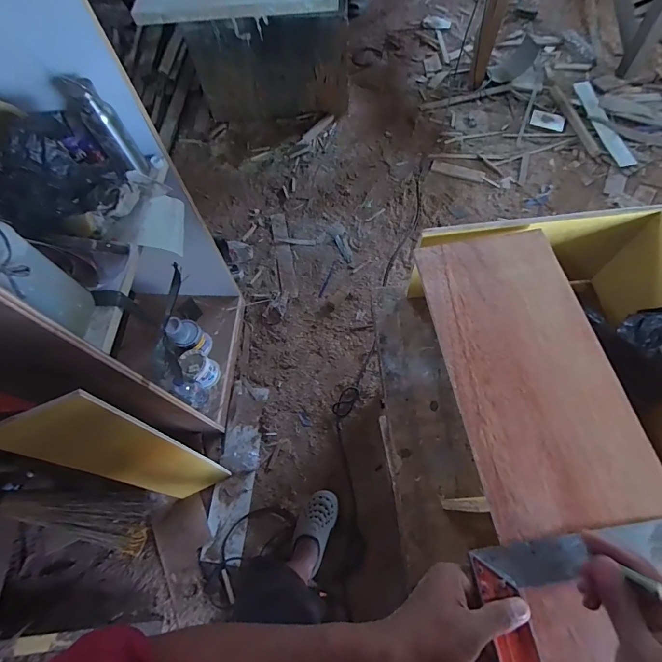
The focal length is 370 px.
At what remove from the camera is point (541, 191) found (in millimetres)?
1991

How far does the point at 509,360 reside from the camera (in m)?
0.488

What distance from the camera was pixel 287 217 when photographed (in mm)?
2000

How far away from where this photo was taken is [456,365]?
489mm

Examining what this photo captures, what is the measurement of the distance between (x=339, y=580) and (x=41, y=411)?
1094 millimetres

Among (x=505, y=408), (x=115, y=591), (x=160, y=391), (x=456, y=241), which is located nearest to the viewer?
(x=505, y=408)

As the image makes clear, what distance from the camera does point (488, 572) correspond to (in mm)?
386

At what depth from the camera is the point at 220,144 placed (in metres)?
2.341

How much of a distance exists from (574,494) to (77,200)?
3.375ft

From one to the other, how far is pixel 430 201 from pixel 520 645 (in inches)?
75.49

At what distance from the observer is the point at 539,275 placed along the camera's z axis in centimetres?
53.8

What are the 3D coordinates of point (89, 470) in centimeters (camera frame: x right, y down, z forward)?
(-66.0, 38.1, 102.3)

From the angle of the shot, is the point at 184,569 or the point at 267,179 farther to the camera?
the point at 267,179

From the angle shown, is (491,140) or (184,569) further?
(491,140)

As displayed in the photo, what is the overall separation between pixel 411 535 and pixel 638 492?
31.5cm

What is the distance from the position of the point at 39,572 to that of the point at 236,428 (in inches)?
34.82

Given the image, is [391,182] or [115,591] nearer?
[115,591]

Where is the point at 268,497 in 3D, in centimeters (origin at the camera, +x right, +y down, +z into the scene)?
(-23.8, 62.9, 141.3)

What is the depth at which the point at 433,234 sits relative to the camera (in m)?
0.581

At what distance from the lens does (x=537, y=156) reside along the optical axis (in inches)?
82.64

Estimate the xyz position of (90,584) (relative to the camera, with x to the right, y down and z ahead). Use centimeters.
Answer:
(-87.2, 91.7, 135.4)

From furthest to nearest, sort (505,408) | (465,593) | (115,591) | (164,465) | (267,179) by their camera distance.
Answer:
(267,179)
(115,591)
(164,465)
(505,408)
(465,593)

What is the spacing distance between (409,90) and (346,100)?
0.477m
